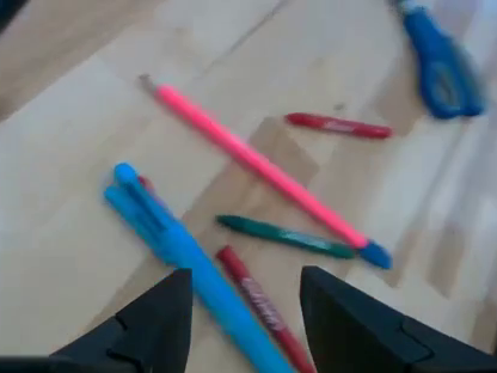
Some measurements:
Q: Please say whether the green pencil at (289, 234) lies to the right of the robot's hand. True or false?
A: true
Q: By how much should the gripper move forward to bring its tips level with the green pencil at (289, 234)? Give it in cm. Just the number.
A: 10.0
